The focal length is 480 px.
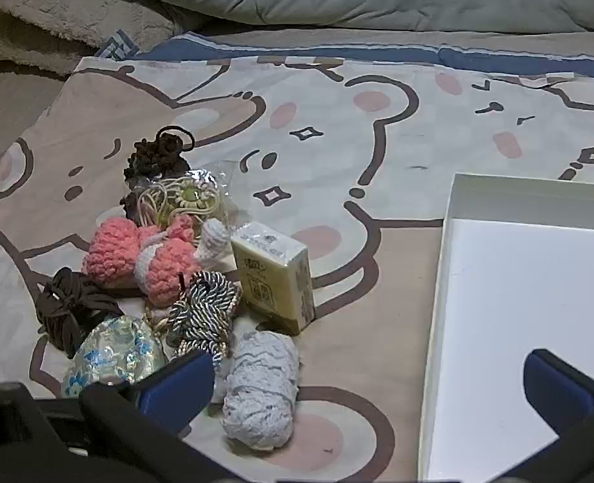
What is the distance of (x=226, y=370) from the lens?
0.336m

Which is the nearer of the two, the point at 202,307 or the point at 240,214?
the point at 202,307

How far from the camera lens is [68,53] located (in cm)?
75.6

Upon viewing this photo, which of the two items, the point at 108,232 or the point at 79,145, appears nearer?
the point at 108,232

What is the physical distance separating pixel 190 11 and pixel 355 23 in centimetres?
31.0

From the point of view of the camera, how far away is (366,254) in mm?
402

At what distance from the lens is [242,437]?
0.920 feet

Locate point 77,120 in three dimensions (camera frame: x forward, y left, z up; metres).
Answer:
(0.619, 0.317, 0.167)

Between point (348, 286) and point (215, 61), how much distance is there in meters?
0.434

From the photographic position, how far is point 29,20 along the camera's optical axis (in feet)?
2.351

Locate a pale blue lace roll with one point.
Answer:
[259,387]

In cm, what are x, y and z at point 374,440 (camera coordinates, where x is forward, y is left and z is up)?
(29.0, -4.7, -12.9)

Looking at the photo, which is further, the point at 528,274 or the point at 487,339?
the point at 528,274

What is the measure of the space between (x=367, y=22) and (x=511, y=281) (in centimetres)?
55.3

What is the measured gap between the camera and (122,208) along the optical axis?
1.641ft

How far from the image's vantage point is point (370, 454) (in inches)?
11.19

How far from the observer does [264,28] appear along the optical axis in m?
0.790

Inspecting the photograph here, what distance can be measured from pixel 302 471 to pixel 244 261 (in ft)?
0.481
